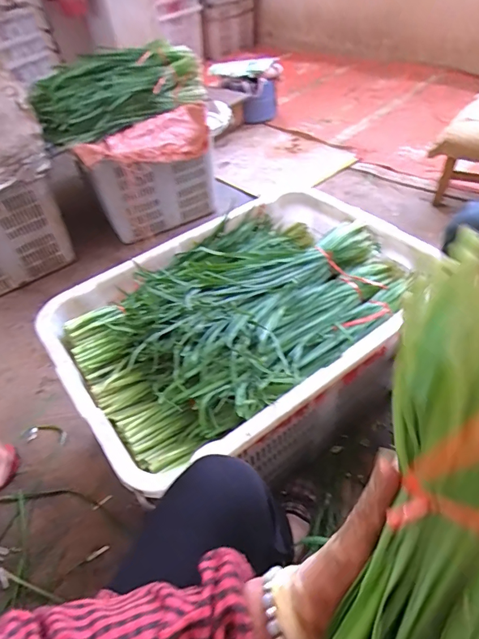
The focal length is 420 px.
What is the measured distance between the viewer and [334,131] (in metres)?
2.29

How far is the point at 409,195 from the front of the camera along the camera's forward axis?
1604 mm

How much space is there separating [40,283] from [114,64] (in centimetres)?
80.3

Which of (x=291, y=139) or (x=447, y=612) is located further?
(x=291, y=139)

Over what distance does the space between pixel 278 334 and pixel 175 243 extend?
0.33 m

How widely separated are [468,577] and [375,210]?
5.070 feet

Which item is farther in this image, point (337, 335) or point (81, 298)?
point (81, 298)

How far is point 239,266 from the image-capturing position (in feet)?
2.81

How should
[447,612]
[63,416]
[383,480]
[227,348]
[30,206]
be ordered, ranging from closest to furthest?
[447,612], [383,480], [227,348], [63,416], [30,206]

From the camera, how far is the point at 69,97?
1355mm

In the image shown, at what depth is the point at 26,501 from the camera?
888 millimetres

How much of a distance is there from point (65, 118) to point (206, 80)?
154.2 cm

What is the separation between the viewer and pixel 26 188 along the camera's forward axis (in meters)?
1.19

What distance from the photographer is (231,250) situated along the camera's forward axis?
3.145 feet

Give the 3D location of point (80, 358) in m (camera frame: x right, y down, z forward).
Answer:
(-0.276, 0.068, 0.734)

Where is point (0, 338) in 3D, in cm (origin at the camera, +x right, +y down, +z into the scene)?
(-68.6, 5.5, 122.0)

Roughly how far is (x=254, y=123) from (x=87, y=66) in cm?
112.6

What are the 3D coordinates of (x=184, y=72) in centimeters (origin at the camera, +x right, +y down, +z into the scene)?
(-19.7, -87.9, 151.3)

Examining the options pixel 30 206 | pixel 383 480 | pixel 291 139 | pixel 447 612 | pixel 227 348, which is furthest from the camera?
pixel 291 139

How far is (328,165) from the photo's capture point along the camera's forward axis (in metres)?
1.80

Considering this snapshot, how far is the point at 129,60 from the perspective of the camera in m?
1.49

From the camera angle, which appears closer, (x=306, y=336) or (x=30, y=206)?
(x=306, y=336)

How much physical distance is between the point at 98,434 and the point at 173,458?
0.394ft
